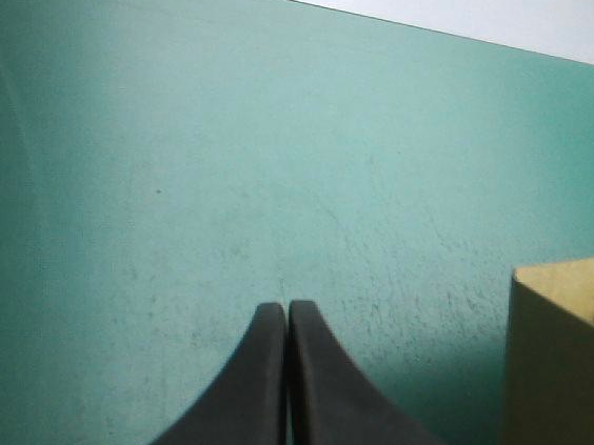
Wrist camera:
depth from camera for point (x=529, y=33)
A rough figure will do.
72 cm, roughly.

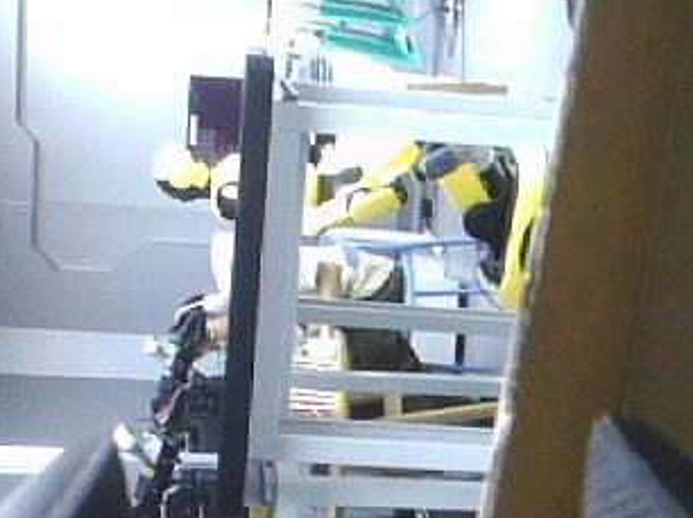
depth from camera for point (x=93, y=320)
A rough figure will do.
403 cm, roughly.

